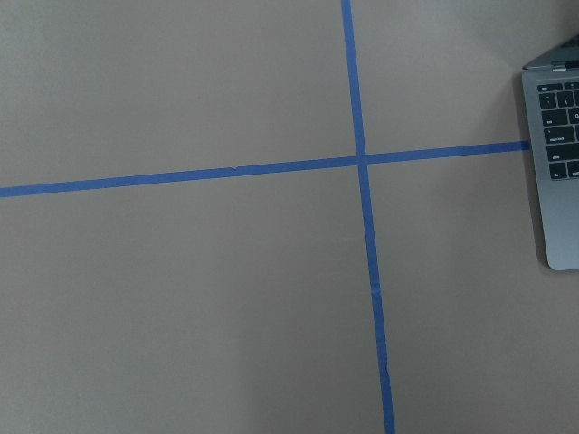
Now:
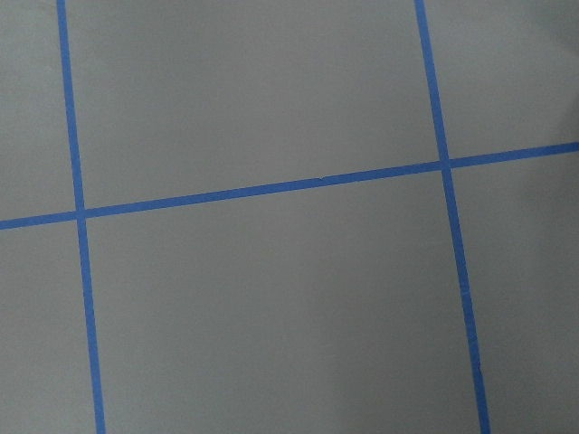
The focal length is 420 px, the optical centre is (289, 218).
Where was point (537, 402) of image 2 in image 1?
[443, 405]
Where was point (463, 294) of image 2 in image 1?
[374, 292]
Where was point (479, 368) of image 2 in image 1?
[386, 368]
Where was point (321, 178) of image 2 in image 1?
[235, 168]
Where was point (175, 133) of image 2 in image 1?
[85, 113]
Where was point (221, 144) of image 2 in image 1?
[132, 127]
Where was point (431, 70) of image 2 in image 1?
[352, 63]
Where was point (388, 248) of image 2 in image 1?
[300, 242]
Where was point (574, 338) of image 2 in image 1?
[481, 341]
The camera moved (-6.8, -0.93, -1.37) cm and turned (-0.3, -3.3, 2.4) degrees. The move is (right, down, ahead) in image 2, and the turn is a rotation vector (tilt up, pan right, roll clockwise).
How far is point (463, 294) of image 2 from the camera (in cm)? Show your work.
In image 1: (374, 292)
Lens distortion: small
Corrected for the turn = (374, 292) rotated by (0.3, 3.3, -2.4) degrees = (402, 287)
Shift in x = 402 - 463 = -61 px
Pixels from centre = 402 - 289 = 113 px
Depth = (focal length * move right - pixels from centre * move ahead) / shift = (420 * (-6.8) - 113 * (-1.37)) / (-61) = (-2856 - (-154.81)) / (-61) = -2701.19 / (-61) = 44.3 cm
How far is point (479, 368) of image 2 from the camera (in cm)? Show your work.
In image 1: (386, 368)
Lens distortion: small
Corrected for the turn = (386, 368) rotated by (0.3, 3.3, -2.4) degrees = (418, 363)
Shift in x = 418 - 479 = -61 px
Pixels from centre = 418 - 289 = 129 px
Depth = (focal length * move right - pixels from centre * move ahead) / shift = (420 * (-6.8) - 129 * (-1.37)) / (-61) = (-2856 - (-176.73)) / (-61) = -2679.27 / (-61) = 43.9 cm
